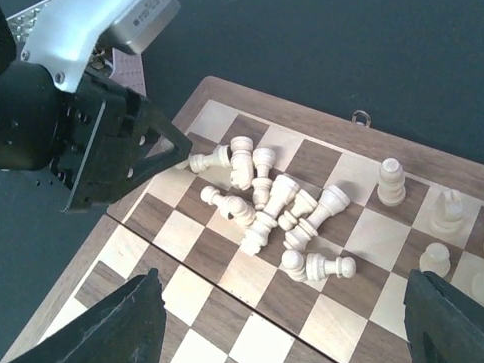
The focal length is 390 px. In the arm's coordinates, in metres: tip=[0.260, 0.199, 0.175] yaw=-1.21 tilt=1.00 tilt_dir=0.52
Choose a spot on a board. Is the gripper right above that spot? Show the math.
Board: at (347, 321)
Going straight down, the gripper lands at: (347, 345)
Error right in the image: about 0.000 m
Error up in the image: about 0.013 m
Image right, in the arm's axes = (cos(yaw), sin(yaw)) = (cos(-1.21), sin(-1.21)) = (0.353, -0.936)
Image up, in the arm's axes = (-sin(yaw), cos(yaw)) = (0.936, 0.353)
Move = error right * image right + error up * image up = 0.000 * (0.353, -0.936) + 0.013 * (0.936, 0.353) = (0.012, 0.005) m
New position = tip + move = (0.260, 0.199) + (0.012, 0.005) = (0.272, 0.204) m
Length of the move = sqrt(0.012^2 + 0.005^2) = 0.013 m
Lined up (within 0.02 m)? 0.013 < 0.02, so yes
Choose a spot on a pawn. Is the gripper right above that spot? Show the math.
Pawn: at (435, 257)
Going straight down, the gripper lands at: (347, 345)
Error right in the image: about 0.051 m
Error up in the image: about 0.039 m
Image right, in the arm's axes = (cos(yaw), sin(yaw)) = (cos(-1.21), sin(-1.21)) = (0.353, -0.936)
Image up, in the arm's axes = (-sin(yaw), cos(yaw)) = (0.936, 0.353)
Move = error right * image right + error up * image up = 0.051 * (0.353, -0.936) + 0.039 * (0.936, 0.353) = (0.055, -0.034) m
New position = tip + move = (0.260, 0.199) + (0.055, -0.034) = (0.315, 0.165) m
Length of the move = sqrt(0.055^2 + (-0.034)^2) = 0.065 m
Lined up (within 0.02 m)? 0.065 >= 0.02, so no
